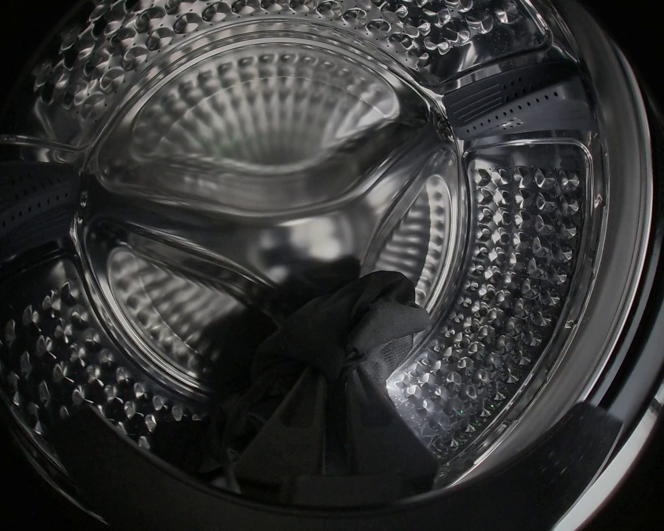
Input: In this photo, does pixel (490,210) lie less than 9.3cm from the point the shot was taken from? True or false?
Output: false
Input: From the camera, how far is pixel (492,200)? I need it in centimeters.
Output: 19.6cm
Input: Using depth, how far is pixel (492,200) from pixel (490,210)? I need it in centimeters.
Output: 1.5cm
